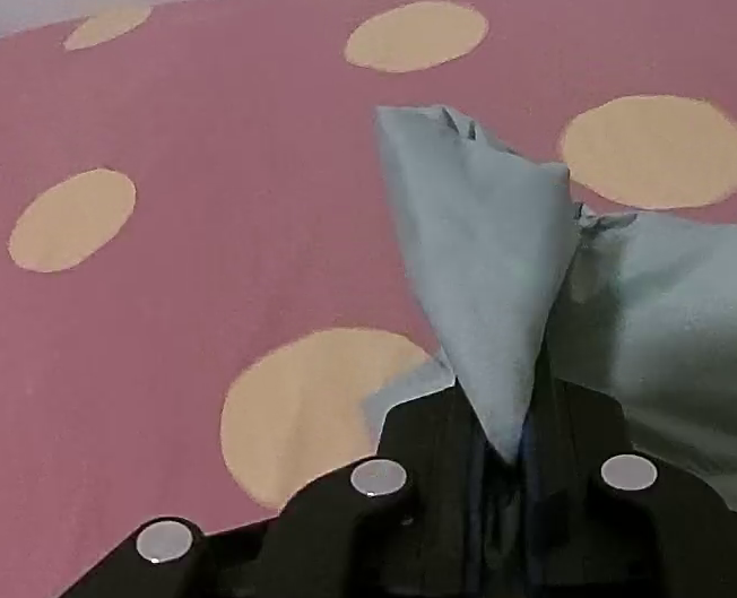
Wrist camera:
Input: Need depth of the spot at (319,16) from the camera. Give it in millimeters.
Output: 568mm.
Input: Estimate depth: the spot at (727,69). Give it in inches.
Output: 15.3in.
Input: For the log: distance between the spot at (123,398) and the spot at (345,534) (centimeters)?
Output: 29.8cm.
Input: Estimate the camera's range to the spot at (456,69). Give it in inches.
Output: 18.1in.
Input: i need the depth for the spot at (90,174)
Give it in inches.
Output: 19.3in.
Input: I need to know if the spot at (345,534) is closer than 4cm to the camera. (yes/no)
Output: No.
